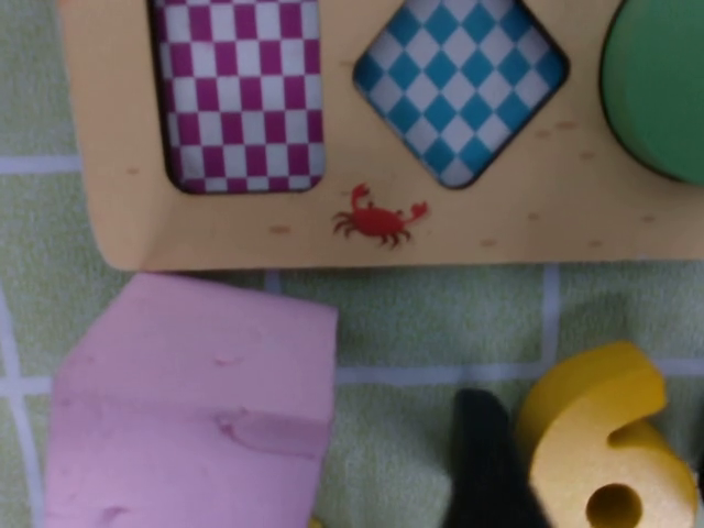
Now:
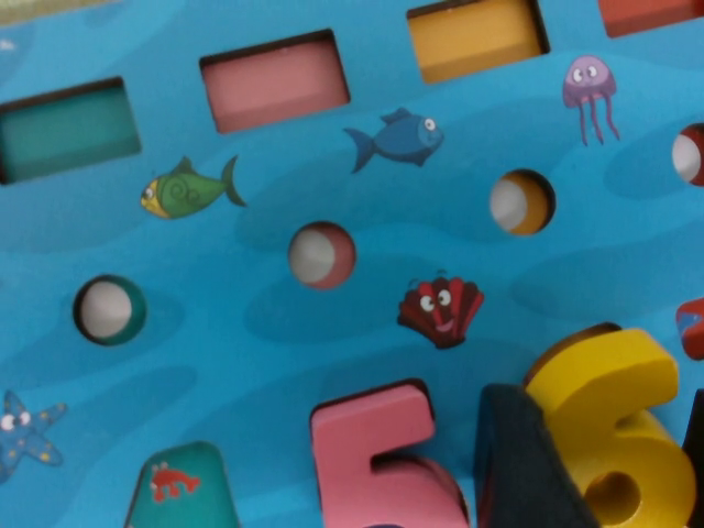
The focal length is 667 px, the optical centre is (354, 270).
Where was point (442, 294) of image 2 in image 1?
out of view
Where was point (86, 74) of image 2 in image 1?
out of view
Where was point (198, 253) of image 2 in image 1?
out of view
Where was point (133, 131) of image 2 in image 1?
out of view
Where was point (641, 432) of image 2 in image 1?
moved
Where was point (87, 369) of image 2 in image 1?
out of view
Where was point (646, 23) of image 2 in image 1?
out of view
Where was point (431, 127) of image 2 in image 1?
out of view
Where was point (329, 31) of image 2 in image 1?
out of view
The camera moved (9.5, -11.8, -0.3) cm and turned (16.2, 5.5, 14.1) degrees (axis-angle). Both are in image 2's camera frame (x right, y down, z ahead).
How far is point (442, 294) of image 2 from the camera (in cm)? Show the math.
Match in image 1: out of view, so can't triangulate
Estimated depth ≈ 12.4 cm
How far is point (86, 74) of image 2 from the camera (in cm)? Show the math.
Match in image 1: out of view, so can't triangulate
Estimated depth ≈ 11.7 cm
